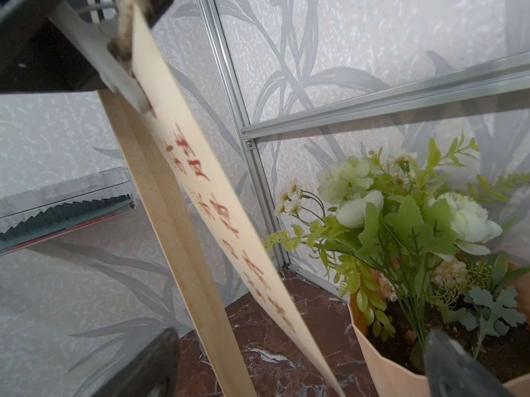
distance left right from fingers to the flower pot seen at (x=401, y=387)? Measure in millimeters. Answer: 91 millimeters to the right, more or less.
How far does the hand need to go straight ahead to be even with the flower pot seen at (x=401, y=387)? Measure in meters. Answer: Around 0.07 meters to go.
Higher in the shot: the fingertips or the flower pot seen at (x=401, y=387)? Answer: The fingertips are higher in the shot.
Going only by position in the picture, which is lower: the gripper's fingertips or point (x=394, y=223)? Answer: In the picture, the gripper's fingertips appear lower than point (x=394, y=223).
